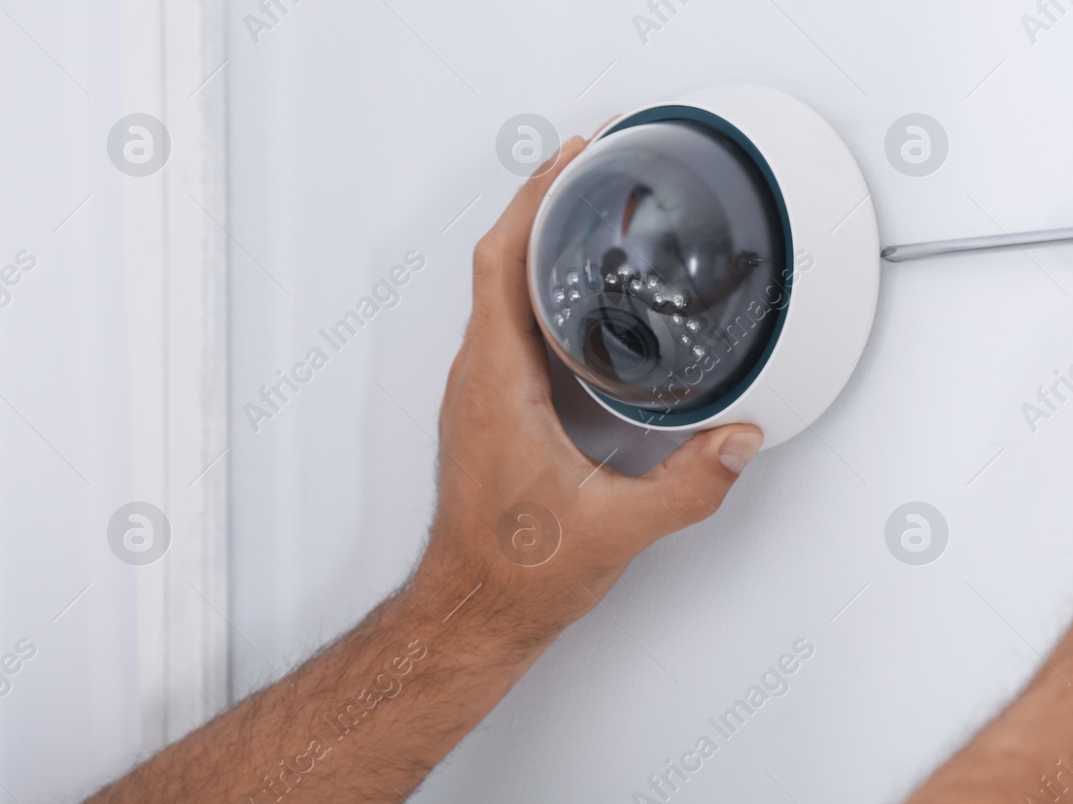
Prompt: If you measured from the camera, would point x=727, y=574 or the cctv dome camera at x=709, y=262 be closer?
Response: the cctv dome camera at x=709, y=262

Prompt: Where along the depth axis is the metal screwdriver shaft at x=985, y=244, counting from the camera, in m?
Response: Depth: 0.572 m.

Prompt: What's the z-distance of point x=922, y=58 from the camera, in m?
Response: Somewhere near 0.602 m.

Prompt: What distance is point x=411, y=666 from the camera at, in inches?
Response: It's roughly 28.2 in from the lens.

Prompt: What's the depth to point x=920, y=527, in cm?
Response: 61.2 cm, roughly.

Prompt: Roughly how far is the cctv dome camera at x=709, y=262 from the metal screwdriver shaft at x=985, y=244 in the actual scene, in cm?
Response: My estimate is 12.2 cm.

